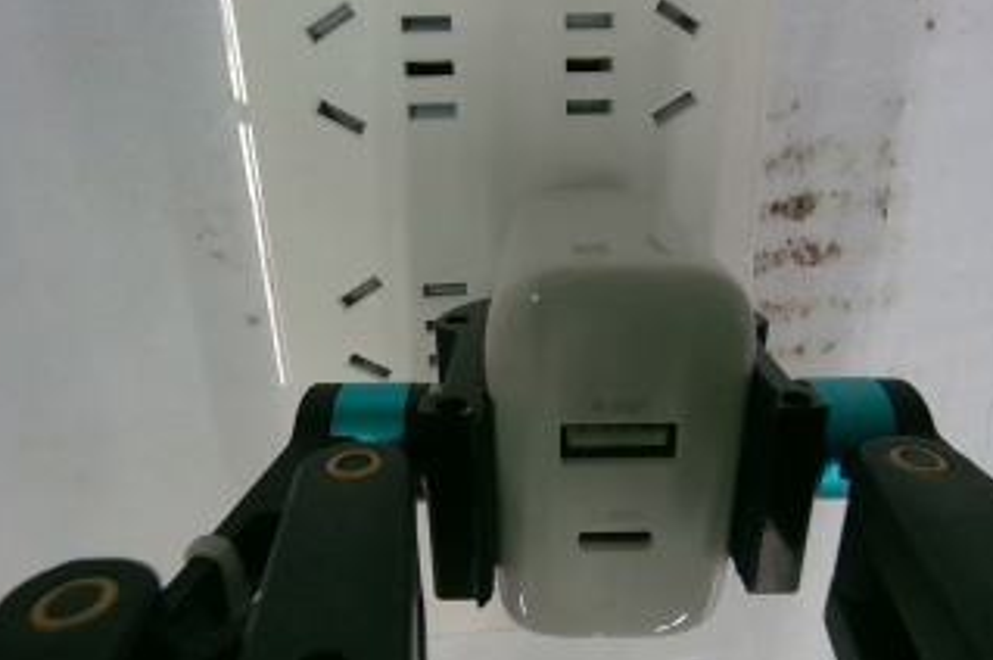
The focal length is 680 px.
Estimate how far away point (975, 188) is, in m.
0.15
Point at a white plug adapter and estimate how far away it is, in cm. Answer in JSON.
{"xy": [617, 359], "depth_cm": 8.1}
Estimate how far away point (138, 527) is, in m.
0.16
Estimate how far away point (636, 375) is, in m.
0.08
